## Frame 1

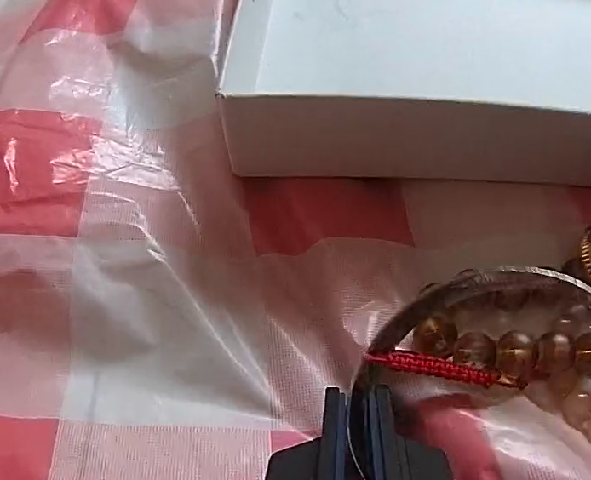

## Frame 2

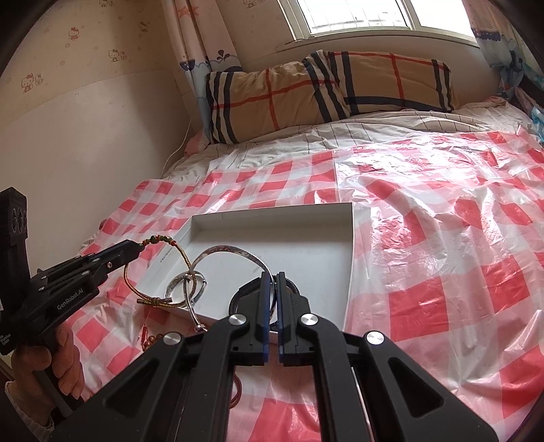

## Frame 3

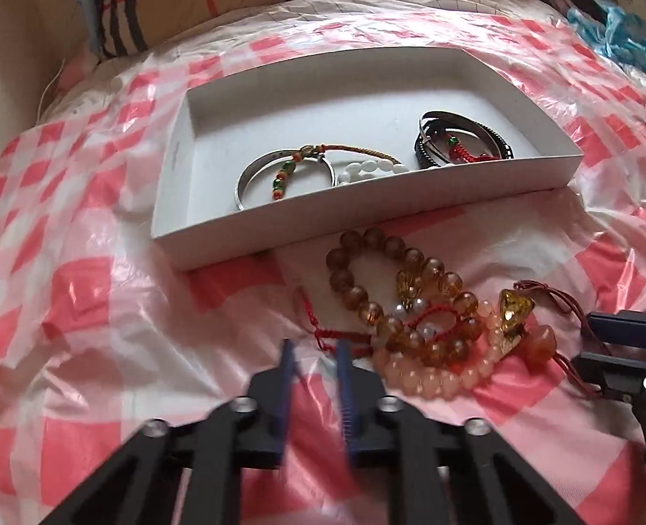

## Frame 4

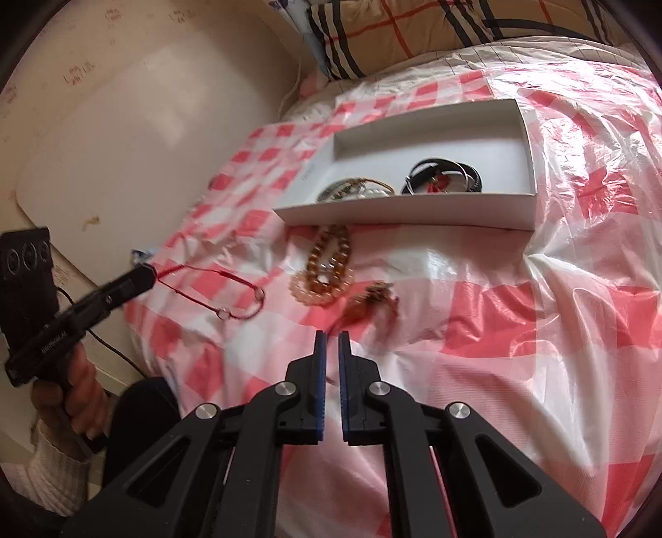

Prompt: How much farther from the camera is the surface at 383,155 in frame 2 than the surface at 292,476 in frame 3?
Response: 33.4 centimeters

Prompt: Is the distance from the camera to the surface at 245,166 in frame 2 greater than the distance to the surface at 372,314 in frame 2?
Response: yes

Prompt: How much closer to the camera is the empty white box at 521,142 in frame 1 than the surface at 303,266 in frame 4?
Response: 11.3 centimeters

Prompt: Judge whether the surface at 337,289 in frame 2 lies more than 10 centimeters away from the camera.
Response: yes

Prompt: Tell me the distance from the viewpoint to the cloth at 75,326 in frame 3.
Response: 11.9 centimeters

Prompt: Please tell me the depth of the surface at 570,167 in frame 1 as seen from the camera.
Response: 15.0 centimeters

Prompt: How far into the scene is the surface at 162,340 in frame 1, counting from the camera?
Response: 13.9 centimeters

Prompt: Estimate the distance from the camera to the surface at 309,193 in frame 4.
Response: 35.5 centimeters

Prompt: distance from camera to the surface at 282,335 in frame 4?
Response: 18.4 centimeters

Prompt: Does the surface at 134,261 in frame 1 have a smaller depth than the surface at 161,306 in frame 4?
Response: yes

